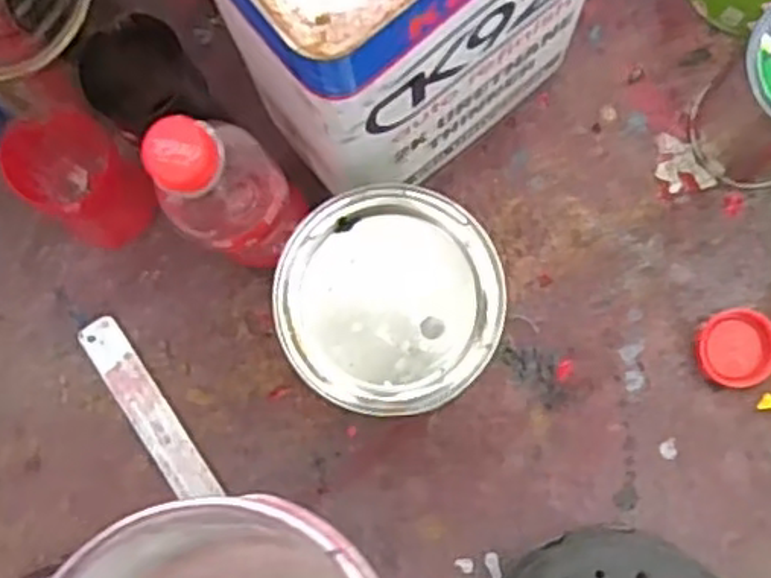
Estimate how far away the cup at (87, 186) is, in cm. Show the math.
Endpoints: (7, 124), (152, 224)
Real size ≈ 9.9 cm
Apparent size = √((152 − 7)² + (224 − 124)²) = 176 px
Focal length ≈ 910 px
Distance = focal length × real size / apparent size = 910 × 9.9 / 176 = 51.2 cm
